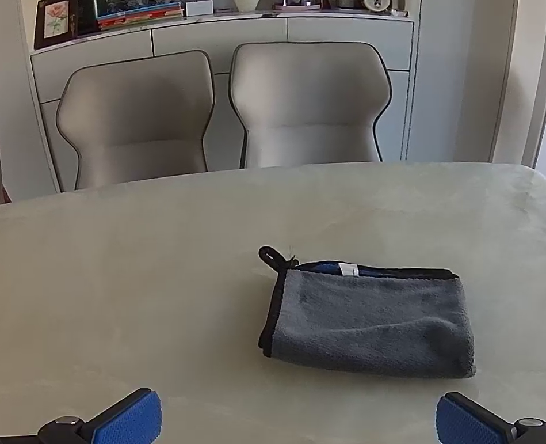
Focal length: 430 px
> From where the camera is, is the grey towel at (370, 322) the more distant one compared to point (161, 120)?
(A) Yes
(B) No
B
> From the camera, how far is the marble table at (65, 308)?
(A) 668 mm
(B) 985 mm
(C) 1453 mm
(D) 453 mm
D
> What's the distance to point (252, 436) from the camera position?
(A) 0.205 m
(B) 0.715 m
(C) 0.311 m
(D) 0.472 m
C
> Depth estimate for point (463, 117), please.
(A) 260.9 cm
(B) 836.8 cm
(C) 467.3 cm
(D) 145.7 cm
D
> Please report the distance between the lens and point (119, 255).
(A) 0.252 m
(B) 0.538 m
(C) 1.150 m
B
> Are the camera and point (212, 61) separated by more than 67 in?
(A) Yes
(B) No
B
